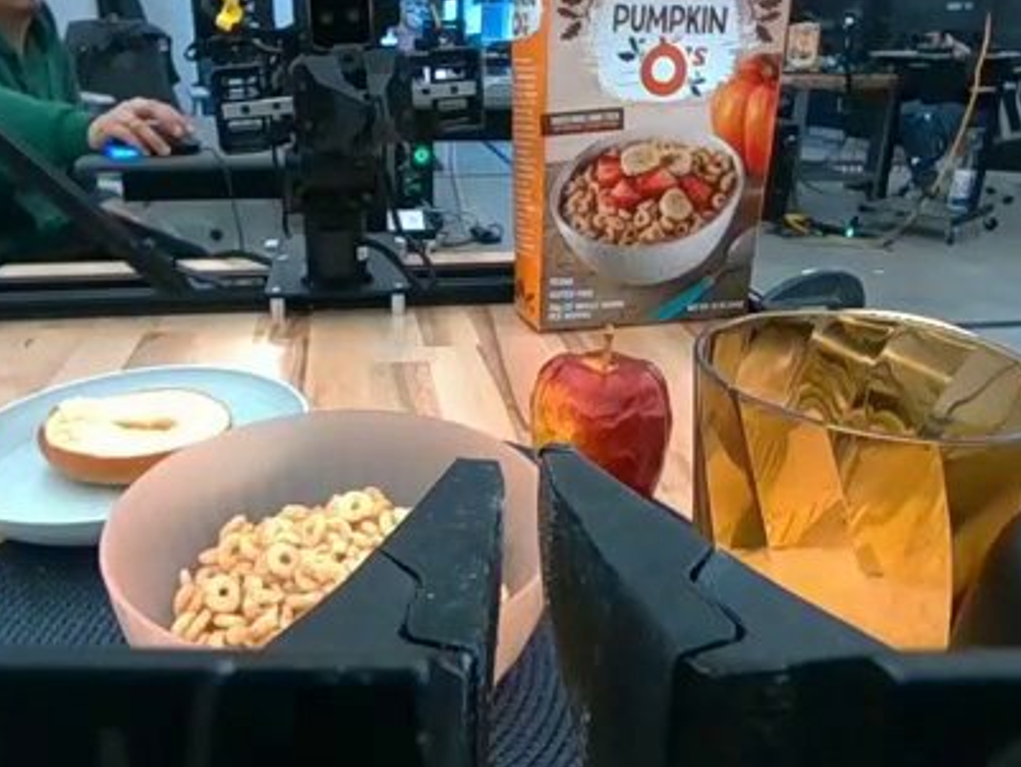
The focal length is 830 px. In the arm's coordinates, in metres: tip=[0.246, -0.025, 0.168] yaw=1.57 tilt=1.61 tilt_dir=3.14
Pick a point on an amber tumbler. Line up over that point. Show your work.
Amber tumbler: pixel (882, 452)
Spot straight below the gripper: below the picture
Gap right in the picture ≈ 0.087 m
Gap up in the picture ≈ 0.067 m
Picture right, in the arm's axes = (cos(yaw), sin(yaw)) = (cos(1.57), sin(1.57)) = (0.001, 1.000)
Picture up, in the arm's axes = (-sin(yaw), cos(yaw)) = (-1.000, 0.001)
Move = gap right * picture right + gap up * picture up = 0.087 * (0.001, 1.000) + 0.067 * (-1.000, 0.001) = (-0.067, 0.087) m
New position = tip + move = (0.246, -0.025) + (-0.067, 0.087) = (0.179, 0.062) m
Distance to move = sqrt((-0.067)^2 + 0.087^2) = 0.110 m
Lined up already (within 0.02 m)? 0.110 >= 0.02, so no
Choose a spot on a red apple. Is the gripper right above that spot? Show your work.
Red apple: pixel (599, 403)
Spot straight below the gripper: below the picture
Gap right in the picture ≈ 0.063 m
Gap up in the picture ≈ 0.257 m
Picture right, in the arm's axes = (cos(yaw), sin(yaw)) = (cos(1.57), sin(1.57)) = (0.001, 1.000)
Picture up, in the arm's axes = (-sin(yaw), cos(yaw)) = (-1.000, 0.001)
Move = gap right * picture right + gap up * picture up = 0.063 * (0.001, 1.000) + 0.257 * (-1.000, 0.001) = (-0.257, 0.063) m
New position = tip + move = (0.246, -0.025) + (-0.257, 0.063) = (-0.011, 0.038) m
Distance to move = sqrt((-0.257)^2 + 0.063^2) = 0.265 m
Lined up (within 0.02 m)? 0.265 >= 0.02, so no
